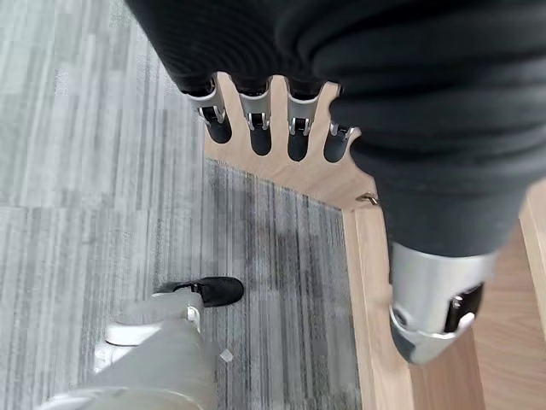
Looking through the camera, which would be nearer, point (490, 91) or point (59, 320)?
point (490, 91)

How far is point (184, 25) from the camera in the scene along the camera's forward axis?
0.06 m

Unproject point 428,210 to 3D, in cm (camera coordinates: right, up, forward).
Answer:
(3.3, 0.2, 5.9)

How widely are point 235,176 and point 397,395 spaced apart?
2.171 feet

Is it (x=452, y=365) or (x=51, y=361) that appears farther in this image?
(x=452, y=365)

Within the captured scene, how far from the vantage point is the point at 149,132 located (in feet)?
2.07

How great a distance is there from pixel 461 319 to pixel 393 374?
2.323ft

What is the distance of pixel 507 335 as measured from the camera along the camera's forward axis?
637 millimetres

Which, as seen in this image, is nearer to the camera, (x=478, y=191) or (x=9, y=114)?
(x=478, y=191)

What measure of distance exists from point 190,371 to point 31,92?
0.72 m

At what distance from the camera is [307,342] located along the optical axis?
65.4 centimetres

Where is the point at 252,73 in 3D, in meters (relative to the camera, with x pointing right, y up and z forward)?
(-0.008, 0.042, 0.077)

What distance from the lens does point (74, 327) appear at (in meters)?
0.51

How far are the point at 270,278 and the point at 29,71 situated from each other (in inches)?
27.96

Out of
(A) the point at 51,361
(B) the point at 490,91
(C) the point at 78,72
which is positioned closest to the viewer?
(B) the point at 490,91

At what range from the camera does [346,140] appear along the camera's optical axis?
0.16 meters

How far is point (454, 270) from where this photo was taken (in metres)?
0.06

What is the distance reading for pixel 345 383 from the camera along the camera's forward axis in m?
0.67

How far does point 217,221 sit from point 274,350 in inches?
13.04

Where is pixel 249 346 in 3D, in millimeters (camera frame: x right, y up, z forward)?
(-69, -288, 607)

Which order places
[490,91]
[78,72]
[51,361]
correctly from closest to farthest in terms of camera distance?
[490,91]
[51,361]
[78,72]

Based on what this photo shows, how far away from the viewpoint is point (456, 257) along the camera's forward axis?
61 millimetres

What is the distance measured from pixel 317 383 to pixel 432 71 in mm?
733
